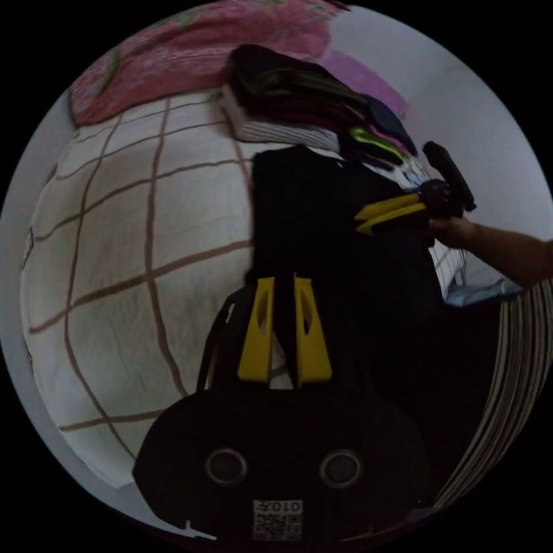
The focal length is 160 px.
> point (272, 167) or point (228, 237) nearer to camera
Of point (228, 237) and point (272, 167), the one nearer the lens is point (228, 237).
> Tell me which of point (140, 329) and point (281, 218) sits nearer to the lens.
Of point (140, 329) and point (281, 218), the camera is closer to point (140, 329).
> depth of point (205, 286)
From the viewpoint of this photo, point (205, 286) is 239 millimeters away.
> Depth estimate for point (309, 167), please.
Along the camera's viewing axis, point (309, 167) is 364 millimeters out.
